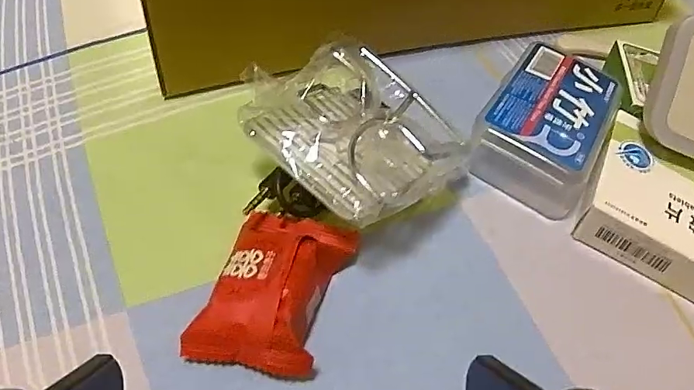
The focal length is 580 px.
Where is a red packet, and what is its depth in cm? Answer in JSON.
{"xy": [255, 320], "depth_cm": 20.1}
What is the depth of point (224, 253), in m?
0.24
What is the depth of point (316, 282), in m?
0.22
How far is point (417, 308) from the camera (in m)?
0.23
